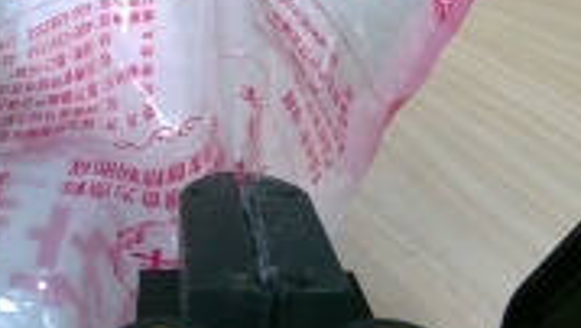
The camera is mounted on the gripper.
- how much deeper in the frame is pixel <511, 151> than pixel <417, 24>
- Something like 12.6 cm.
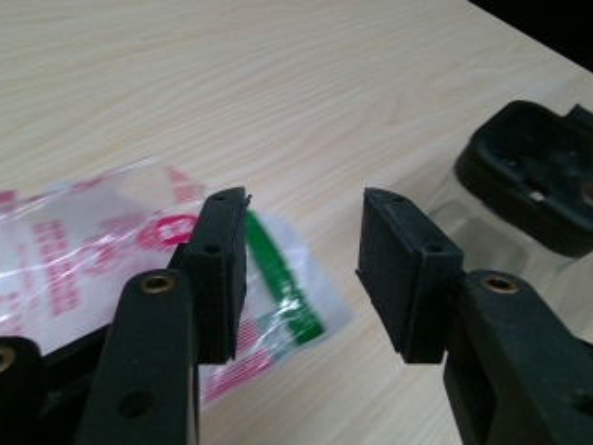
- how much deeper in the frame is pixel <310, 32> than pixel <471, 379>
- Something like 32.6 cm.
